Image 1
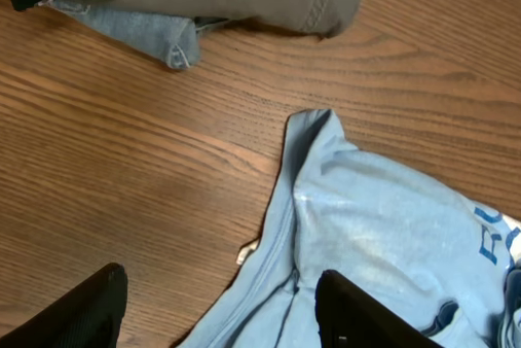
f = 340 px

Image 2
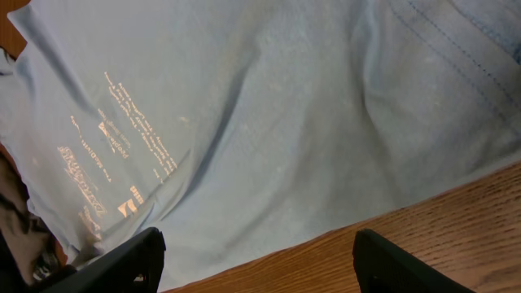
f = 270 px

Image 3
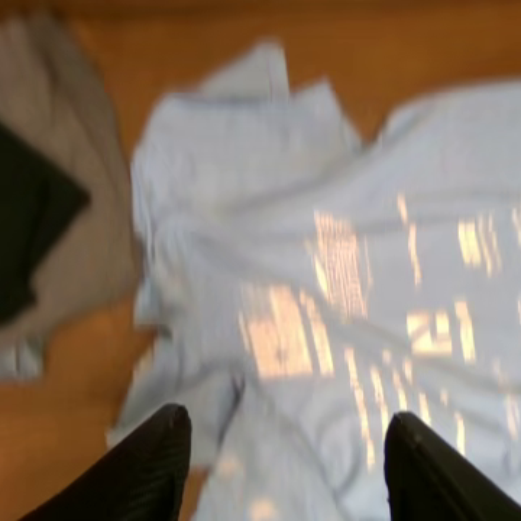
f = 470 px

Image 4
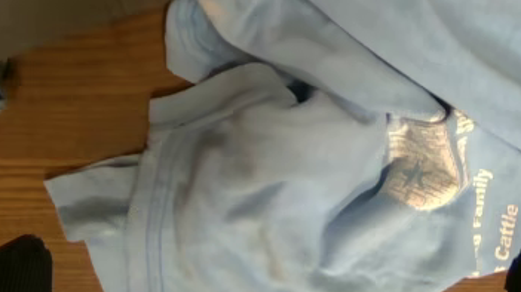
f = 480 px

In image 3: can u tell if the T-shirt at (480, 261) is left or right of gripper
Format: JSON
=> {"result": "right"}
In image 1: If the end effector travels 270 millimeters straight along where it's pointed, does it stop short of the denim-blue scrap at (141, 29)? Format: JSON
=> {"result": false}
